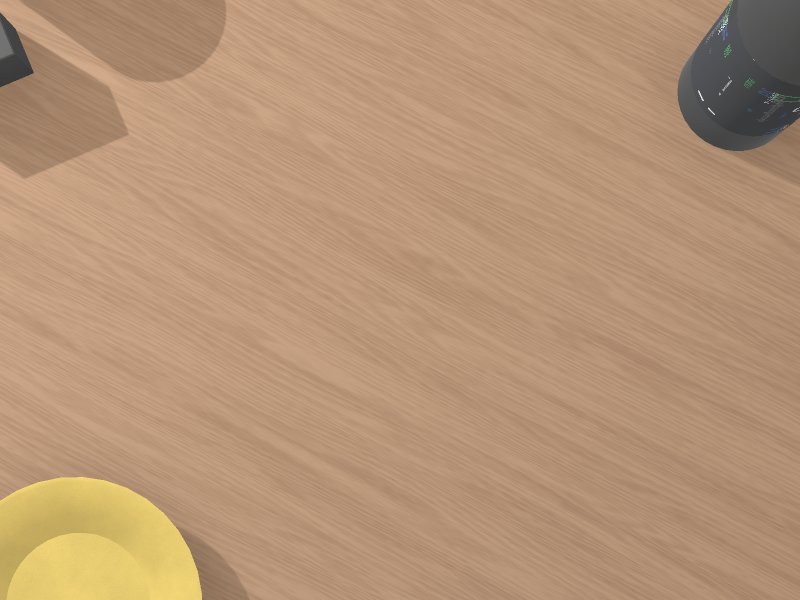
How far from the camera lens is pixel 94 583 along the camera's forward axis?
796 mm

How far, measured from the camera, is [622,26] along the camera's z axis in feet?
2.754

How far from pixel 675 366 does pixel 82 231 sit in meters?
0.386

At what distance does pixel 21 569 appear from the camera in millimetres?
798

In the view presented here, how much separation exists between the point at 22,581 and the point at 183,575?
0.102 metres

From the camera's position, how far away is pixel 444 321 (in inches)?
32.21

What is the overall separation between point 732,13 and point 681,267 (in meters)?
0.183

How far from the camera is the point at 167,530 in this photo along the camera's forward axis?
0.785 meters

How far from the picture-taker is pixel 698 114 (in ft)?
2.637

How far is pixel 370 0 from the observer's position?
84.2 centimetres

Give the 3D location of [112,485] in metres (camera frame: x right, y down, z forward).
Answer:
(-0.175, 0.113, 0.787)

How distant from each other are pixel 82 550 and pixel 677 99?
47.2 cm

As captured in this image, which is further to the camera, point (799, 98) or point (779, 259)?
point (779, 259)

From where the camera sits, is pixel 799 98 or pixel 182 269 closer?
pixel 799 98

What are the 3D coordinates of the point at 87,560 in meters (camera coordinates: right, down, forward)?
(-0.193, 0.161, 0.798)

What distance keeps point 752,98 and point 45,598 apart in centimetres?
51.6

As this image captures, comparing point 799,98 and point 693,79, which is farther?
point 693,79

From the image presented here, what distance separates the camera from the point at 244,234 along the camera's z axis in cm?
82.5

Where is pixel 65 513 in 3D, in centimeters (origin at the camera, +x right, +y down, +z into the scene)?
(-20.6, 13.1, 79.5)

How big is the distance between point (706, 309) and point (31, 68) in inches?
18.09

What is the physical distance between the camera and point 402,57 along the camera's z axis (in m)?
0.838
